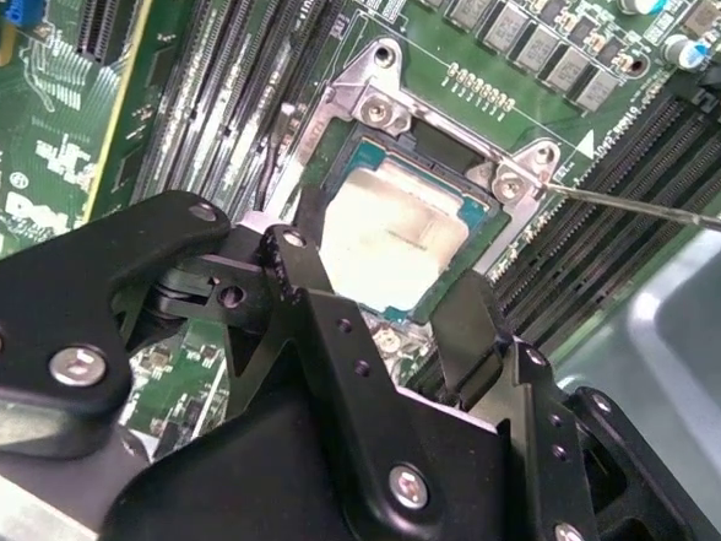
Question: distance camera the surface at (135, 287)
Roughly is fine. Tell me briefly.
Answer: 83 millimetres.

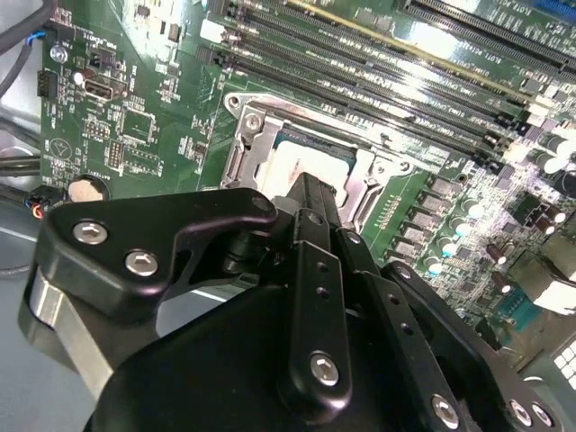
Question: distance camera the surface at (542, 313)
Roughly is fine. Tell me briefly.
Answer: 213 millimetres.

